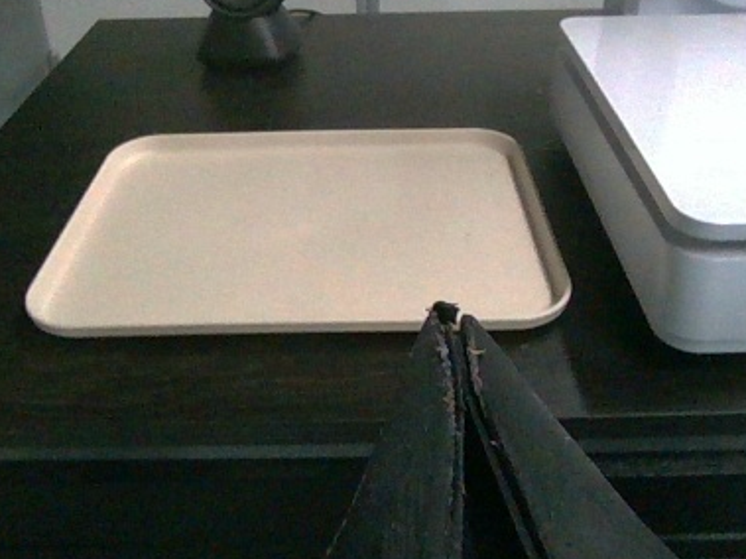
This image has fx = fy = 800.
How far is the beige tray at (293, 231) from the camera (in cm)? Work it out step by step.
Physical span ≈ 30.5 cm
Edge pixels: (60, 236), (548, 227)
Span in the image = √((548 - 60)² + (236 - 227)²) = 488 px
Distance = focal length × physical span / span in the image = 800 × 30.5 / 488 = 50.0 cm
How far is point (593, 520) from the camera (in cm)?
6.7
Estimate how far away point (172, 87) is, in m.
0.721
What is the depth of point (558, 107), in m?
0.586
